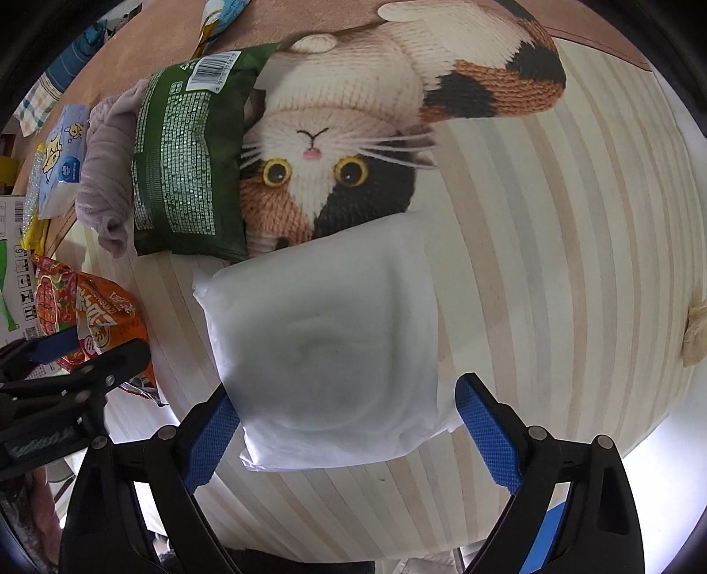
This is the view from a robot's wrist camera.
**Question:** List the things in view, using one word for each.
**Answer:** Cat, pouch, packet, cloth, gripper, wrapper, box, hand

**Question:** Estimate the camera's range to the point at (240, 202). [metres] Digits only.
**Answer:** 0.100

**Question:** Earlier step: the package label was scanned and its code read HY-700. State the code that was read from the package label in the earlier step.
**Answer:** HY-700

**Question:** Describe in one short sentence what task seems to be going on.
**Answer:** A gripper seems to be picking up or placing a soft white package on a striped surface.

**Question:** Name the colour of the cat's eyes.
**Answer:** Yellow

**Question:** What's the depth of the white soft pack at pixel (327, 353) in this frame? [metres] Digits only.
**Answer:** 0.085

